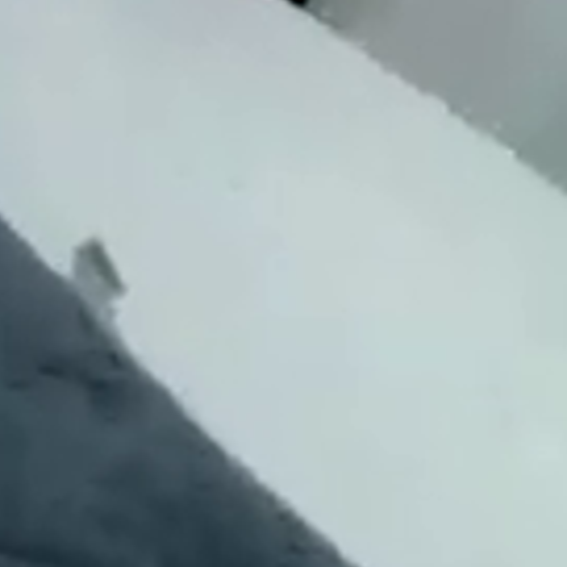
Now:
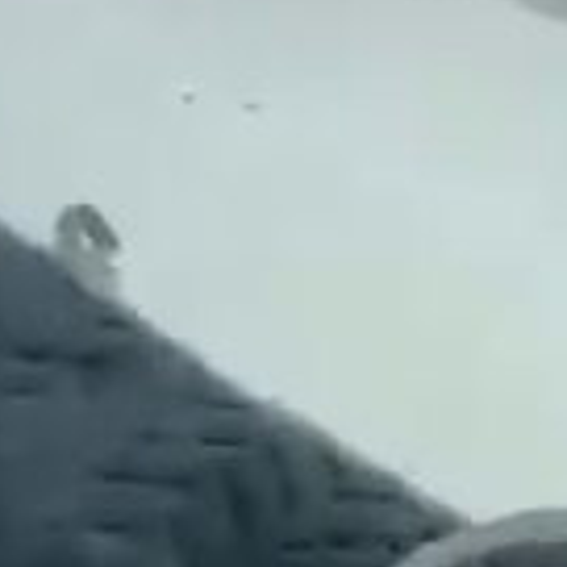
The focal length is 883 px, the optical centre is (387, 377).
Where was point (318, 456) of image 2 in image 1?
[278, 516]
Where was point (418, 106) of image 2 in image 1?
[384, 218]
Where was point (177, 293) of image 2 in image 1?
[164, 340]
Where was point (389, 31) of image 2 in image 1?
[367, 137]
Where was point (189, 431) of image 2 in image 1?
[174, 468]
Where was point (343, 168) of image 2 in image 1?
[313, 262]
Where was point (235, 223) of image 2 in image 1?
[218, 289]
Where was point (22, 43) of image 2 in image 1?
[46, 60]
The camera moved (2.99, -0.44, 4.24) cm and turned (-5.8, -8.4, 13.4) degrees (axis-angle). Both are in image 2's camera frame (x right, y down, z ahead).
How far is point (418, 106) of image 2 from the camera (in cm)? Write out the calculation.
In image 1: (384, 218)
Lens distortion: too large to triangulate
Depth by eye ≈ 50.7 cm
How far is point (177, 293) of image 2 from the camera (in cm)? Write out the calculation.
In image 1: (164, 340)
Lens distortion: too large to triangulate
Depth by eye ≈ 28.9 cm
